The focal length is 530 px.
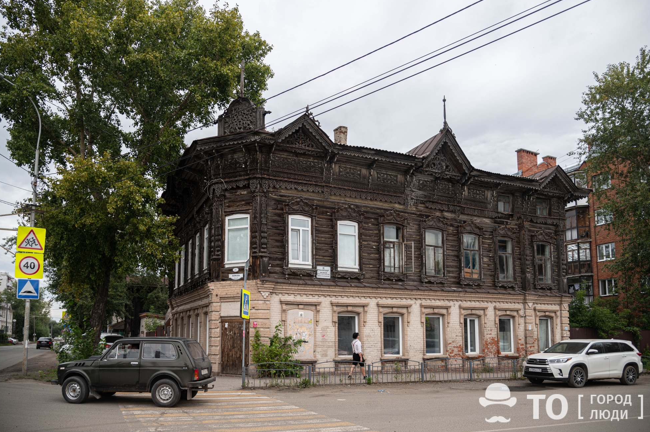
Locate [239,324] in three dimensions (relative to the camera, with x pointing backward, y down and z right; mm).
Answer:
(-20726, 4264, -3362)

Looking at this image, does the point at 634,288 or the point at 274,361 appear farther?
the point at 634,288

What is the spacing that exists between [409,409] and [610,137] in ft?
86.2

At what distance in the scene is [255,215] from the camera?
2129cm

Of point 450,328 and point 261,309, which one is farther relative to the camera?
point 450,328

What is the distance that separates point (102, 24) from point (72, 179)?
303 inches

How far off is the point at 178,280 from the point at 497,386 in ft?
66.6

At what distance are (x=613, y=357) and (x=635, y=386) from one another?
1.30 metres

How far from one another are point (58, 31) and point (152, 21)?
4152mm

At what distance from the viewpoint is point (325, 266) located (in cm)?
2242

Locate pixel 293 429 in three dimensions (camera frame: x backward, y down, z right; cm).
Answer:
(-1000, 403, -59)

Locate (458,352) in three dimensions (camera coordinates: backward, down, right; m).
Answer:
(-24.91, 6.41, 6.27)

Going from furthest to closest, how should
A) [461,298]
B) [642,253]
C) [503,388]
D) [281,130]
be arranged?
[642,253], [461,298], [281,130], [503,388]

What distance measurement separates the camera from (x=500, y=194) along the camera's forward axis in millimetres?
27899

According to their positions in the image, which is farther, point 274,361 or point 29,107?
point 29,107

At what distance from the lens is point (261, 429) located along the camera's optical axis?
9.94m

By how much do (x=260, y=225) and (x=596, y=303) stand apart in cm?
2773

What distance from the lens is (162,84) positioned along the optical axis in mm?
25077

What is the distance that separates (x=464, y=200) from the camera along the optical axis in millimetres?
26533

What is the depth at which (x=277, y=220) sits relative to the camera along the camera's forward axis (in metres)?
21.6

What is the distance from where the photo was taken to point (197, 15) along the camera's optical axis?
27.5 metres

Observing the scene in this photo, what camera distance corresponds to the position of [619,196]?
31.3 m

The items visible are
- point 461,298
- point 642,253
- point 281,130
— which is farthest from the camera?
point 642,253
